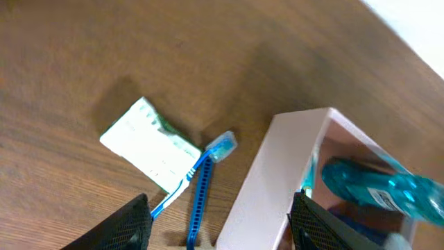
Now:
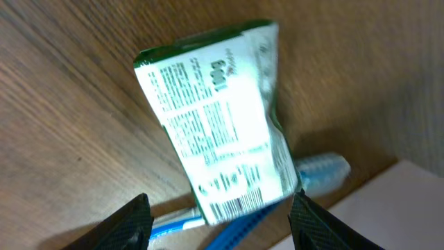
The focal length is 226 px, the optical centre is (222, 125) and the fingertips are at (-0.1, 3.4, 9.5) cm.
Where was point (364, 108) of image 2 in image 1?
[225, 103]
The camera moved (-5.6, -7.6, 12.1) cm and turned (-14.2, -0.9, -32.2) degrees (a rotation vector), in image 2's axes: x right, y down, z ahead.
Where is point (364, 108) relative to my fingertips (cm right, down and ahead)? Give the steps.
Same point in image 1: (225, 103)
Lens distortion: small
With the camera's turn undone = (225, 103) rotated by (14.2, 0.9, 32.2) degrees = (256, 53)
Disparity in x = 256 - 364 = -108 px
Pixels from centre = 256 - 222 = 34 px
Depth = (focal length * move right - pixels from centre * move ahead) / disparity = (226 * (-5.6) - 34 * 12.1) / (-108) = (-1265.6 - 411.4) / (-108) = -1677 / (-108) = 15.5 cm
Right of the camera = (x - centre x) * depth / focal length = (364 - 222) * 15.5 / 226 = 9.7 cm
Down from the camera = (y - centre y) * depth / focal length = (108 - 125) * 15.5 / 226 = -1.2 cm
From the fingertips = (right, down, depth) - fingertips = (9.7, -1.2, 15.5) - (-0.1, 3.4, 9.5) = (9.8, -4.6, 6.0) cm
Between the fingers? no
